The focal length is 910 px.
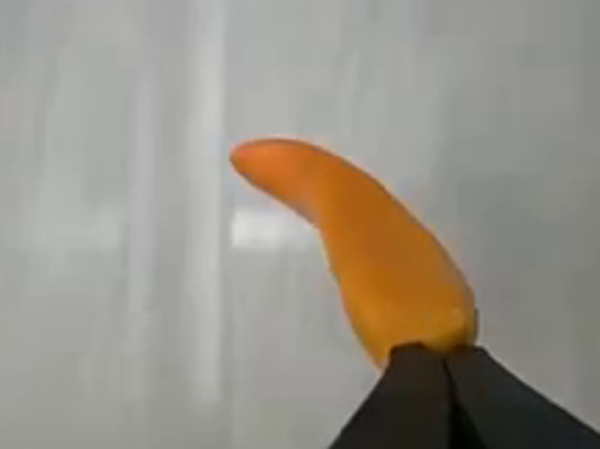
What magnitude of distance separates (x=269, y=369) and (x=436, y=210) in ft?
0.233

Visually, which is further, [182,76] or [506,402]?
[182,76]

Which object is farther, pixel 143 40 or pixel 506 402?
pixel 143 40

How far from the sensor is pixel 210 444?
0.926 ft

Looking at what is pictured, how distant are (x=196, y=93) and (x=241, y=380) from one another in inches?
3.56

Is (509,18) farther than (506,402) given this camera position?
Yes

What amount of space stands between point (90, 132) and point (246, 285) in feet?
0.229

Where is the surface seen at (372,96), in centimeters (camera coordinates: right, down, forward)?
(2.2, -3.9, 27.7)

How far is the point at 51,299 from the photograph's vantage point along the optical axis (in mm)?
292

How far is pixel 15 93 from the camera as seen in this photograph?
29.5 cm

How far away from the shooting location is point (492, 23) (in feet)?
0.889

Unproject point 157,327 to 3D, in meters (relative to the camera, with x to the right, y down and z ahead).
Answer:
(-0.044, 0.032, 0.286)

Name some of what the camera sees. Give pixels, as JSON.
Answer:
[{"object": "small orange chili", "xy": [355, 249]}]

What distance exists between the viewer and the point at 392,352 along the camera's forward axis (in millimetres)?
104

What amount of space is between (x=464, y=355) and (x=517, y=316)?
173 mm

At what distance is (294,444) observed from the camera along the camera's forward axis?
0.278 m

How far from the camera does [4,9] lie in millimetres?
296

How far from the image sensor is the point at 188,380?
0.284 metres
